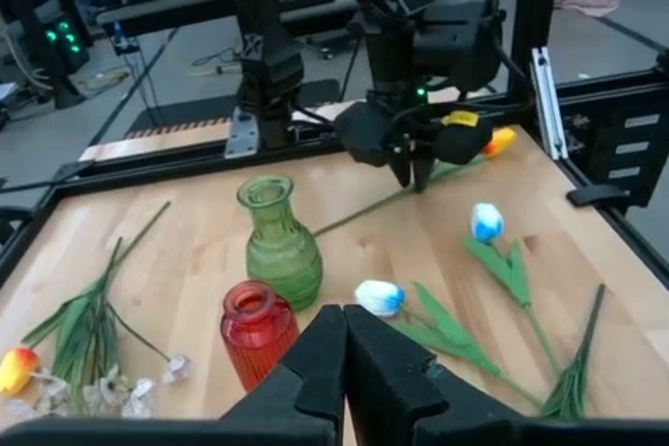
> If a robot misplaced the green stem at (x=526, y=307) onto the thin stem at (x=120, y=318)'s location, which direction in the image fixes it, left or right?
right
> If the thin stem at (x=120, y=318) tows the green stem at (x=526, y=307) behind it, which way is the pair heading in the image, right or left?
left
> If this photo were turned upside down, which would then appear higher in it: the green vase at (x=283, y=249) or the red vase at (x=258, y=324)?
the red vase
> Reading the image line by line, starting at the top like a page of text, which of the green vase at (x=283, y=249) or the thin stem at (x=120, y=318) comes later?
the thin stem
